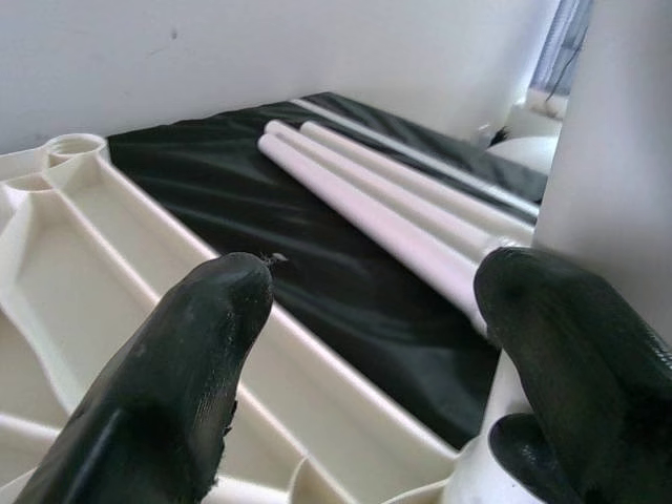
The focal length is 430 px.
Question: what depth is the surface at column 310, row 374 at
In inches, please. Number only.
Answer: 9.7

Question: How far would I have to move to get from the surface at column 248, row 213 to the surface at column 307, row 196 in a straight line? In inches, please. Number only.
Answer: 2.7

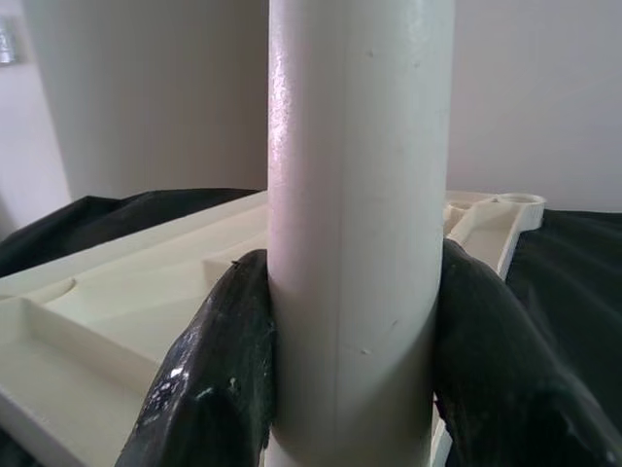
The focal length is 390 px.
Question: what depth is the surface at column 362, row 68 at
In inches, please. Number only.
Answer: 2.4

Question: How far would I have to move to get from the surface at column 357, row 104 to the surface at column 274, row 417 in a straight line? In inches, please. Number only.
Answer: 2.3

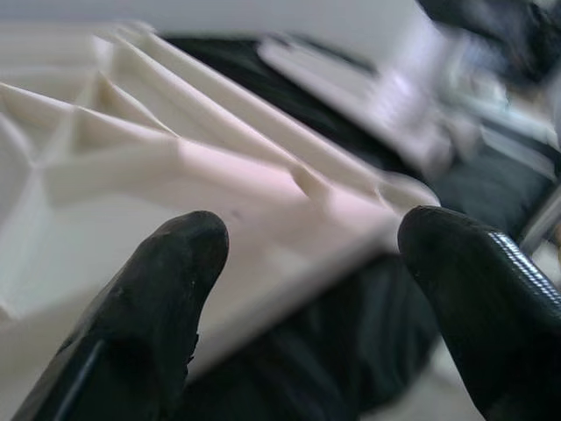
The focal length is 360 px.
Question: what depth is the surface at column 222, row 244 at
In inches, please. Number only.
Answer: 3.8

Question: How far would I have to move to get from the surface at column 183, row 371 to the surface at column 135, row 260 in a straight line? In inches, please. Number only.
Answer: 1.0

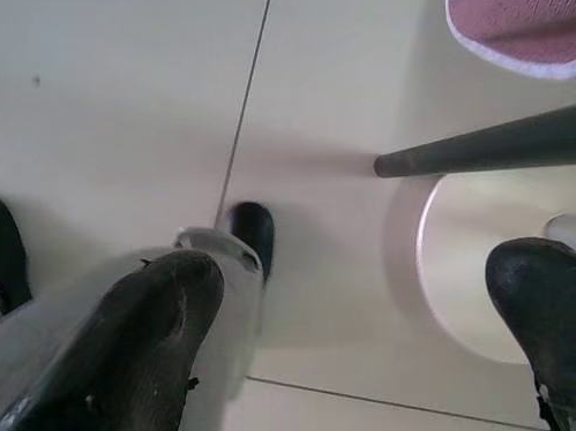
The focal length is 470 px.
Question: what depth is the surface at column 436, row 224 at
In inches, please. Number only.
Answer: 25.8

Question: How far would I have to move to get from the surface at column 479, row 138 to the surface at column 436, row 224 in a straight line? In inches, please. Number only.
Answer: 14.9

